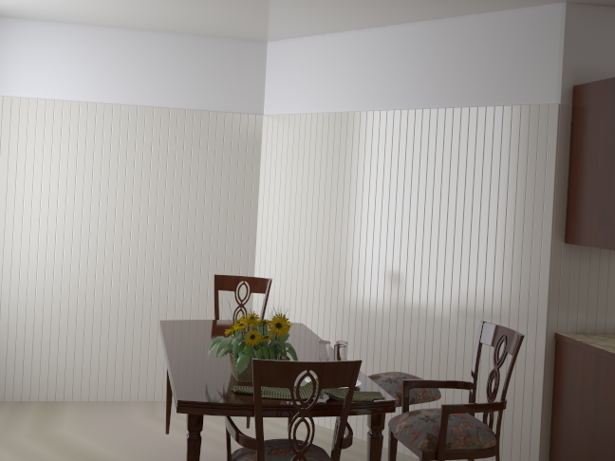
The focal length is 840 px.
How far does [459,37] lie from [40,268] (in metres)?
3.00

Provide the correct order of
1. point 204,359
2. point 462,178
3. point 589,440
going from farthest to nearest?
point 462,178 → point 589,440 → point 204,359

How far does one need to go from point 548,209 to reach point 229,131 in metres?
2.34

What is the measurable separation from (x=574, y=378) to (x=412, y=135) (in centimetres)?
160

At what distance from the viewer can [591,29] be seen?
4117 millimetres

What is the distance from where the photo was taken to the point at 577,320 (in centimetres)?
419

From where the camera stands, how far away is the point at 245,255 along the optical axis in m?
5.70

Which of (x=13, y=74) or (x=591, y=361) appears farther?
(x=13, y=74)

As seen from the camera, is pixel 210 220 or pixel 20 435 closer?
pixel 20 435

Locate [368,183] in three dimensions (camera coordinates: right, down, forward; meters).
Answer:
(0.36, -0.28, 4.99)

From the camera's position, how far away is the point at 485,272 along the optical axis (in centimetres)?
441

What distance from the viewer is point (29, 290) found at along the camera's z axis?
5428 mm

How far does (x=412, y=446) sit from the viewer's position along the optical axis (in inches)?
125

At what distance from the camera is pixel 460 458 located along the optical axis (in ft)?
10.4

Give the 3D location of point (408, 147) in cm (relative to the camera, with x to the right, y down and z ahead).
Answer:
(58, -47, 477)

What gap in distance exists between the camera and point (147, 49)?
5.50m

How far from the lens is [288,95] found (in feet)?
18.1

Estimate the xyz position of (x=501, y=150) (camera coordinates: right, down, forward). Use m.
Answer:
(1.01, -0.42, 4.33)

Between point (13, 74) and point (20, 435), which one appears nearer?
point (20, 435)

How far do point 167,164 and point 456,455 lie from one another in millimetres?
3084

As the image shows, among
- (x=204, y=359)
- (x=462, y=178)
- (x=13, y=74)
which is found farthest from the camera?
(x=13, y=74)

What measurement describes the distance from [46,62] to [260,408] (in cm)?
359

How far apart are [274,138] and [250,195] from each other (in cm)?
43
